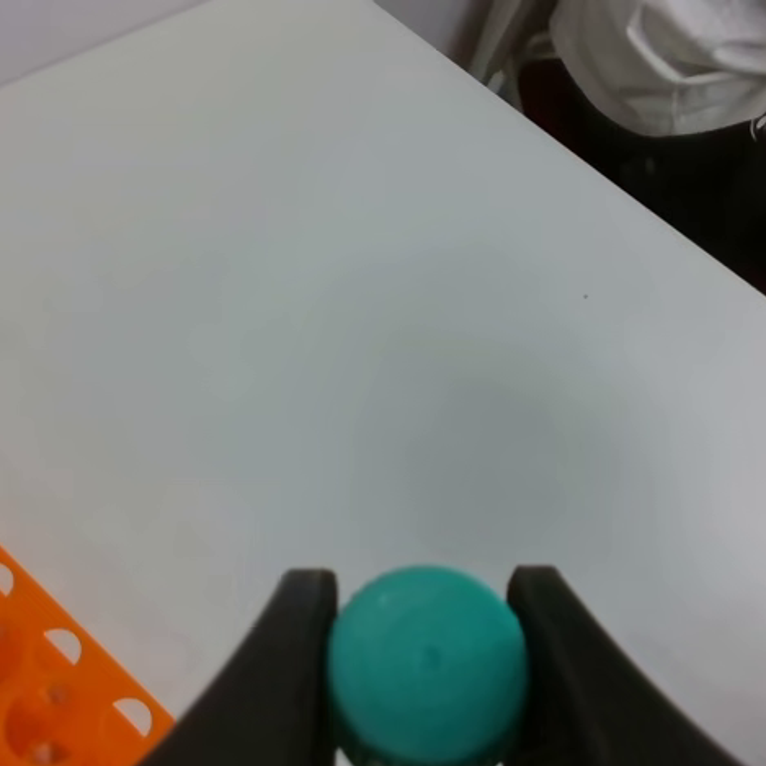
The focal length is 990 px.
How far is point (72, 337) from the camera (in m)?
0.444
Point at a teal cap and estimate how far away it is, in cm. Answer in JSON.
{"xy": [427, 652], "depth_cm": 9.7}
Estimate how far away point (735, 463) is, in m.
0.507
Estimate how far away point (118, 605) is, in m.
0.382
